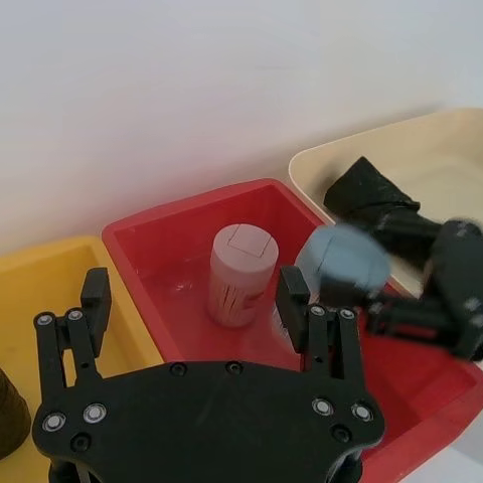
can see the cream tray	Yes
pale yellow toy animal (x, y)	Pale yellow toy animal not visible
